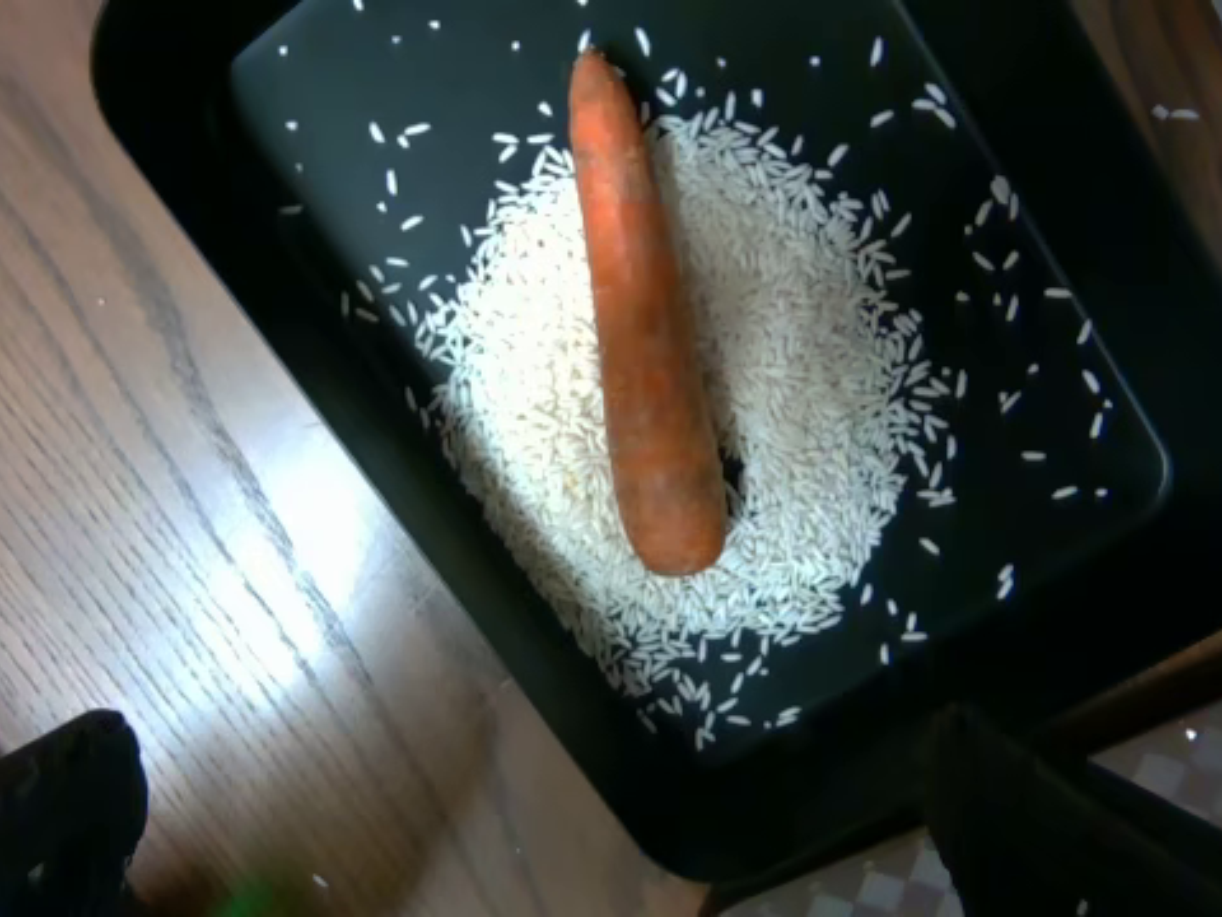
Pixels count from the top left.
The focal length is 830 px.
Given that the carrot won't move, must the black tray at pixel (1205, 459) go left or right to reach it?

Left

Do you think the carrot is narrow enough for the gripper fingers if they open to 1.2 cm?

No

